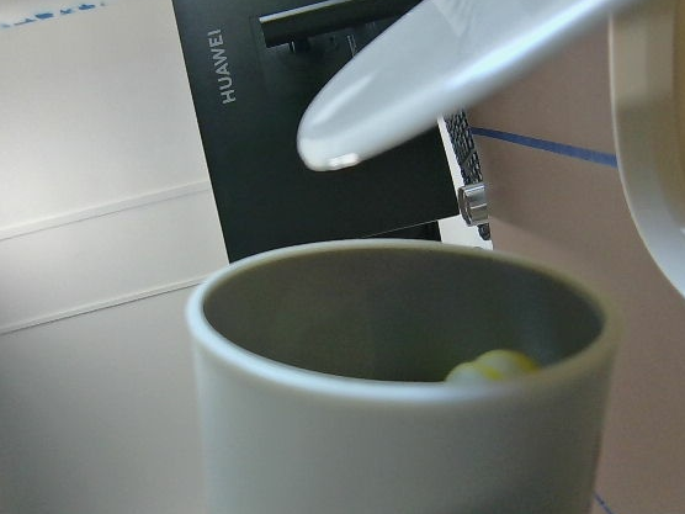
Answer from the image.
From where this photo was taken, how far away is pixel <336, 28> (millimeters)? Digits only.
719

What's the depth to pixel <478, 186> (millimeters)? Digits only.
758

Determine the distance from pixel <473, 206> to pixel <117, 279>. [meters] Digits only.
2.219

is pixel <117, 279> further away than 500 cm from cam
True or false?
false

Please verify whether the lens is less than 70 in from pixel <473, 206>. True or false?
true

